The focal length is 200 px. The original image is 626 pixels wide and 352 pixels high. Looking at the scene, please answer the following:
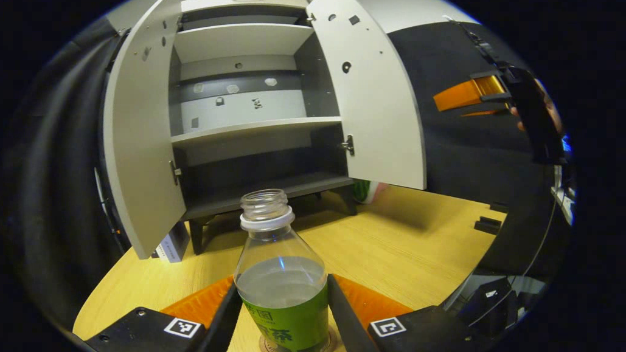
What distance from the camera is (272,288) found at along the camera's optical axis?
3.22 inches

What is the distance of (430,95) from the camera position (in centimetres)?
48.3

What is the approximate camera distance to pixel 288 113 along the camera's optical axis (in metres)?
0.48

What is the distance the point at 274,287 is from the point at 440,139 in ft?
2.07

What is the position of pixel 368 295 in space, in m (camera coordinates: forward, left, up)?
(0.084, -0.033, -0.072)

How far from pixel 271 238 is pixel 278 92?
1.591ft

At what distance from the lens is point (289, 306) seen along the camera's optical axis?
0.258 ft

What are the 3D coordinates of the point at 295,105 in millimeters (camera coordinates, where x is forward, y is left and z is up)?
(495, 40, 218)

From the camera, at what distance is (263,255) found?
3.47 inches

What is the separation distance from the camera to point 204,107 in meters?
0.39

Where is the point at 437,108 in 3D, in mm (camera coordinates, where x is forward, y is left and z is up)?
(481, -394, 246)

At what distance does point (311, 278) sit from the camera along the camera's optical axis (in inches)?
3.55

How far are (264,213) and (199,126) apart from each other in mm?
417

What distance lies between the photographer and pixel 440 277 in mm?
161

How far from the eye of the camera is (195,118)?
385mm
